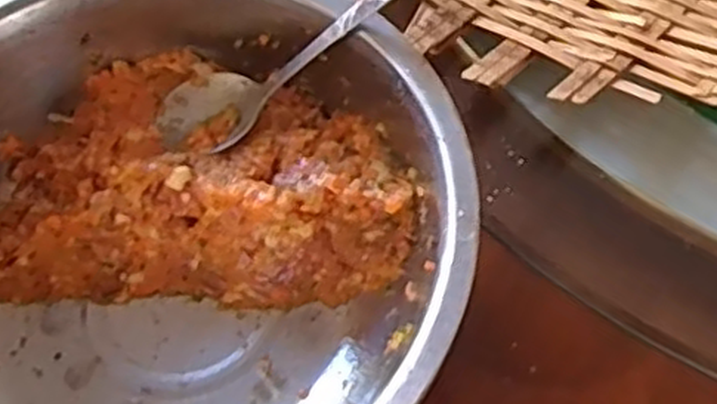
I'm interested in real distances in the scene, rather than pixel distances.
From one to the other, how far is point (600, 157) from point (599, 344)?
7.9 centimetres

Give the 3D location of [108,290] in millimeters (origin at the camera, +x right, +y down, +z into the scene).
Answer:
(-106, 37, 368)

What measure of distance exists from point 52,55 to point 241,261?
0.394 ft

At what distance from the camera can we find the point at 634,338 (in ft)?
1.161

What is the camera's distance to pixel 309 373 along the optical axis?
1.153ft

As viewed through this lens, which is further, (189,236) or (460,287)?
(189,236)

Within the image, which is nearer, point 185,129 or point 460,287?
point 460,287

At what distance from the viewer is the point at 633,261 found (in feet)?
1.174

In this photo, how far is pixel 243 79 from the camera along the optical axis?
0.373m

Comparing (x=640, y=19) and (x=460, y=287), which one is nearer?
(x=460, y=287)

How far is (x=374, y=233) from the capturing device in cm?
35.7

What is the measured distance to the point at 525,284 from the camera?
361 mm

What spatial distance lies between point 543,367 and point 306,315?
10.2 cm

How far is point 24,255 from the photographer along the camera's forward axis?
361 mm

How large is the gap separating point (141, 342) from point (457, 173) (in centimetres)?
15.6

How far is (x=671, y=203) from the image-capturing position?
0.344m

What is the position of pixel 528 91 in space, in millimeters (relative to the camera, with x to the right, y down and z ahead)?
(74, -49, 364)

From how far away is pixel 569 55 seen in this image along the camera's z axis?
34.7 cm

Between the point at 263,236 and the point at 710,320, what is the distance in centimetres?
18.8

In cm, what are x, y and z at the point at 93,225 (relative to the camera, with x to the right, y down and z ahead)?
(-10.9, 0.9, 35.7)

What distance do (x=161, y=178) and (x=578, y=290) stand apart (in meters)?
0.183
